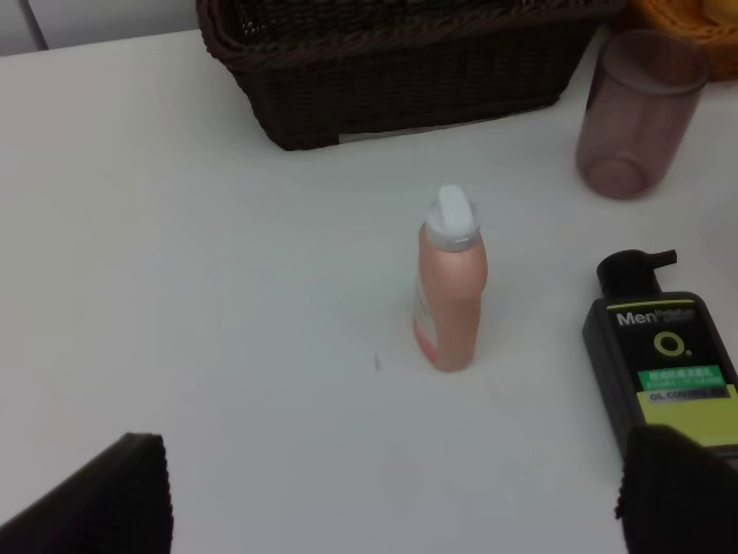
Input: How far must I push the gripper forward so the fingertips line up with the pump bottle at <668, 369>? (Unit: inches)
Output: Estimated 8.7 in.
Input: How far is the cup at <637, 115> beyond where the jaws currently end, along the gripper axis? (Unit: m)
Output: The cup at <637, 115>: 0.335 m.
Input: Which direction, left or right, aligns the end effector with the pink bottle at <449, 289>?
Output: Right, judging by the image.
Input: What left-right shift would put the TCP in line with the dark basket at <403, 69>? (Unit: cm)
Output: Roughly 1.8 cm to the right.
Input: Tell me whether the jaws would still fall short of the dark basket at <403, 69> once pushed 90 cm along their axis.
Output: no
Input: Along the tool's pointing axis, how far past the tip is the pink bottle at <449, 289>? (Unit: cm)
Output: The pink bottle at <449, 289> is 22.4 cm ahead.
